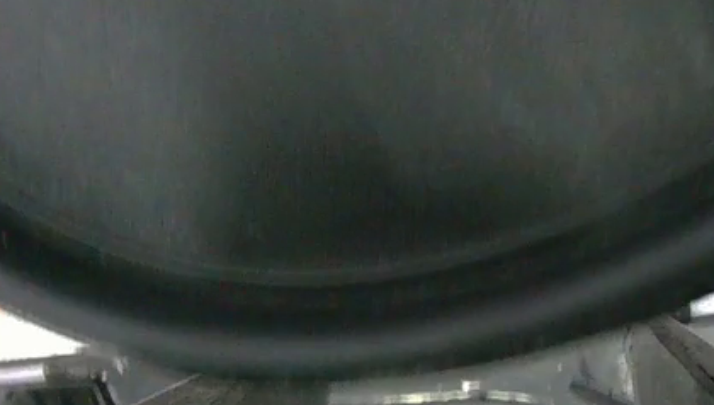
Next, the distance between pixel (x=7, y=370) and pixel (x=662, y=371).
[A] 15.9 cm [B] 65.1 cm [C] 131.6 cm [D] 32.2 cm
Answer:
B
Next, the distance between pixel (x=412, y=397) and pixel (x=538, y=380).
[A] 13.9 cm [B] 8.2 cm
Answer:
B
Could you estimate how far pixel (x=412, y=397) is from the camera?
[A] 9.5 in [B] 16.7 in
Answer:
B
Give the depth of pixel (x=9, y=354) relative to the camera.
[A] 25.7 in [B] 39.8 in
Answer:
A
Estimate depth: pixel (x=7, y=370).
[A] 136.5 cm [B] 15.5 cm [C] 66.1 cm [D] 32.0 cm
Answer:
C
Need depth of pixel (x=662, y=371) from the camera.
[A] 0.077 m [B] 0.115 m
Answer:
B
